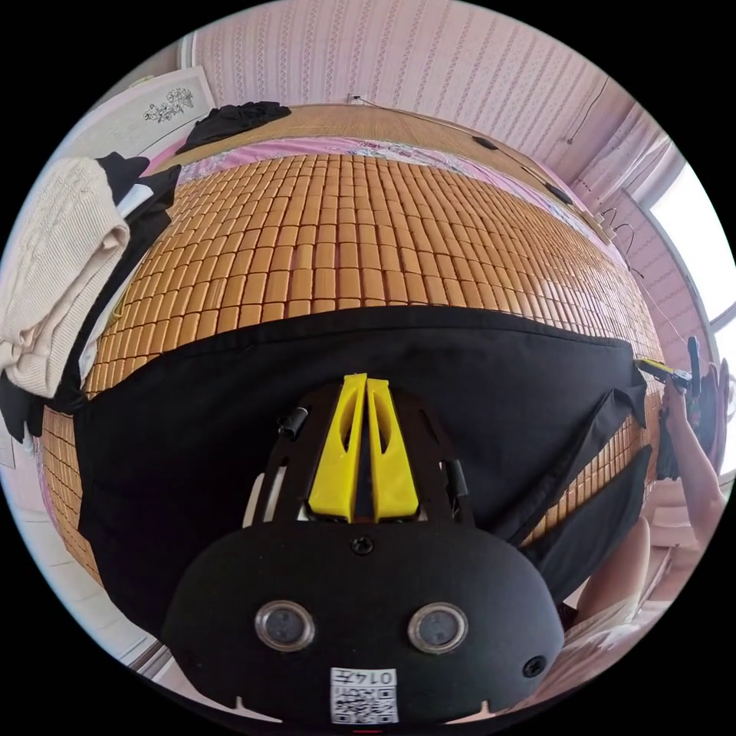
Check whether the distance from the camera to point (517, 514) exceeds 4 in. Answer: yep
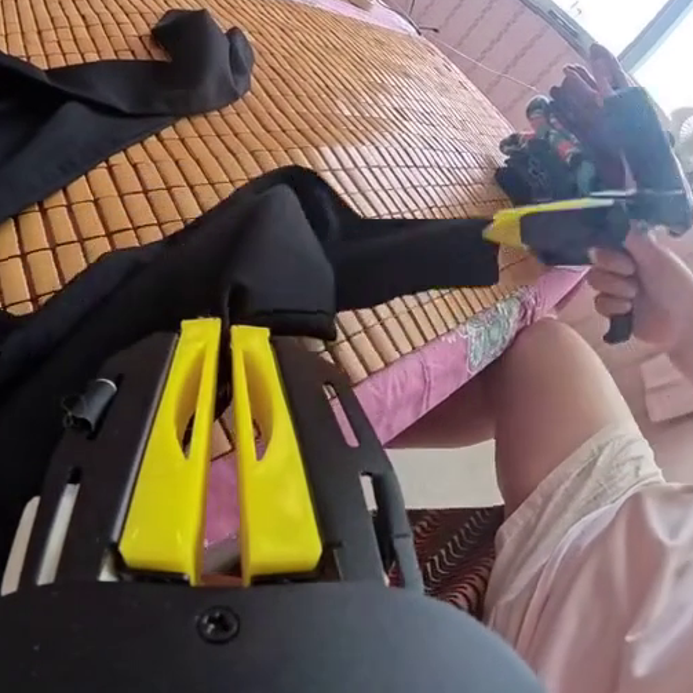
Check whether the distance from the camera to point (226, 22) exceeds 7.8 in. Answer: yep
